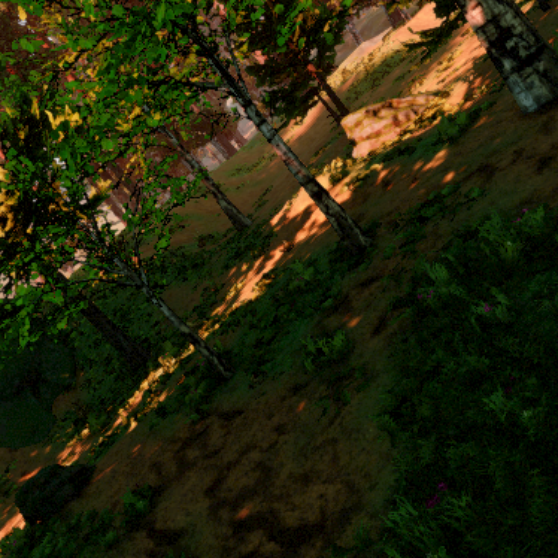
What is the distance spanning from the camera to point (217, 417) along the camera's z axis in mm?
7517

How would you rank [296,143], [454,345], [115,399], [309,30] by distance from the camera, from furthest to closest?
[296,143], [309,30], [115,399], [454,345]

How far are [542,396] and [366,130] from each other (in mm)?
13086

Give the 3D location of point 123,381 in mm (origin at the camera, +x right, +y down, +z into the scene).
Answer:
(-4954, 3250, 14368)

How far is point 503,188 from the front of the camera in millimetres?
7071

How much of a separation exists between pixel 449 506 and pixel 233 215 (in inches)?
709

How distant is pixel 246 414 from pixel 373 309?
2.40m

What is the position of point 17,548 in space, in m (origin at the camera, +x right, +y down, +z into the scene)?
(-4.26, 4.40, 7.00)

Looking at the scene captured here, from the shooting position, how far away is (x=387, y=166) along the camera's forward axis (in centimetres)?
1158

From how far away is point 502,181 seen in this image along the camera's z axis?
7284 mm

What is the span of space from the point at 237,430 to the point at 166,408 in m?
2.65

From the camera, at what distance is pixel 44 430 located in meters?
13.9

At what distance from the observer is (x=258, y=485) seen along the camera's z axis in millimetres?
5517

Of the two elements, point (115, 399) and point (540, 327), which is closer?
point (540, 327)

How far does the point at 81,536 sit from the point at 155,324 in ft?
32.0

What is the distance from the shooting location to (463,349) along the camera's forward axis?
484 cm

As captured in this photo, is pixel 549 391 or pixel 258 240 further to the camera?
pixel 258 240

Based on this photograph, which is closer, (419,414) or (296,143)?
(419,414)

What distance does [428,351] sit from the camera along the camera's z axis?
5.27m

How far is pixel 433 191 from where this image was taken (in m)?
8.46

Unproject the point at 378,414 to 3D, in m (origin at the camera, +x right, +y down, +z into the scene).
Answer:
(0.98, 1.39, 4.96)

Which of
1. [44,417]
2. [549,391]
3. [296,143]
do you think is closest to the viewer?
[549,391]

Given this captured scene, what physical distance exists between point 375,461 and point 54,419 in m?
13.0
